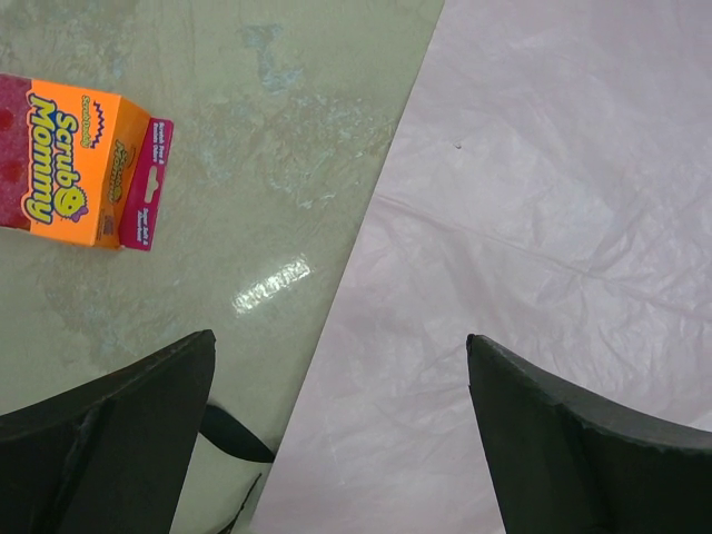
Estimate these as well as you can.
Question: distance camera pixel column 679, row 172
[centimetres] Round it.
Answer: The depth is 32 cm.

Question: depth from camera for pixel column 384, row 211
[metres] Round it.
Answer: 0.32 m from the camera.

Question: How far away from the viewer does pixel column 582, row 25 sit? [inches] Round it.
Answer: Somewhere near 13 in.

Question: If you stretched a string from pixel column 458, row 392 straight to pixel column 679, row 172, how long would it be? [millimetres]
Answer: My estimate is 230 mm.

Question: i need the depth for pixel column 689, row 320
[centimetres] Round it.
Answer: The camera is 32 cm from pixel column 689, row 320.

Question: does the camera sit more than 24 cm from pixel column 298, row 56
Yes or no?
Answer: yes

